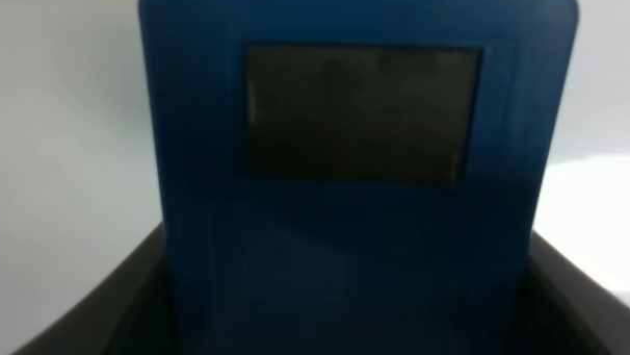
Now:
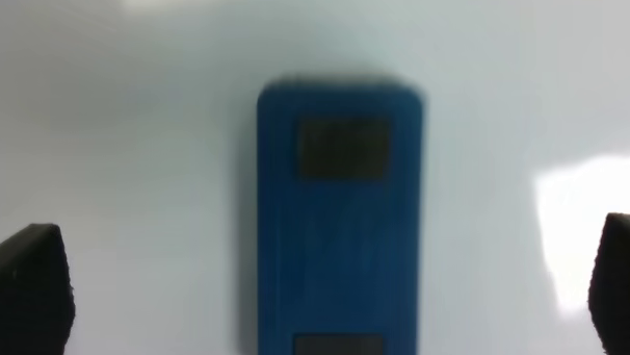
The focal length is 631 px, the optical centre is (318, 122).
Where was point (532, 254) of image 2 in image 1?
out of view
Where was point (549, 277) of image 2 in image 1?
out of view
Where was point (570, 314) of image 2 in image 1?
out of view
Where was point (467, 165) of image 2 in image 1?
out of view
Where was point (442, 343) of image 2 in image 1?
out of view
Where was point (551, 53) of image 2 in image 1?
out of view
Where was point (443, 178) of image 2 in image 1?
out of view
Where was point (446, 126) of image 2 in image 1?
out of view
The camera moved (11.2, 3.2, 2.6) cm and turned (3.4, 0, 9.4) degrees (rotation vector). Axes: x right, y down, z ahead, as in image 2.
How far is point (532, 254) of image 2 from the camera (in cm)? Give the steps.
In image 1: out of view, so can't triangulate
Estimated depth ~ 21.8 cm
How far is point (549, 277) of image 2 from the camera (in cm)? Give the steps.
In image 1: out of view, so can't triangulate
Estimated depth ~ 21.8 cm
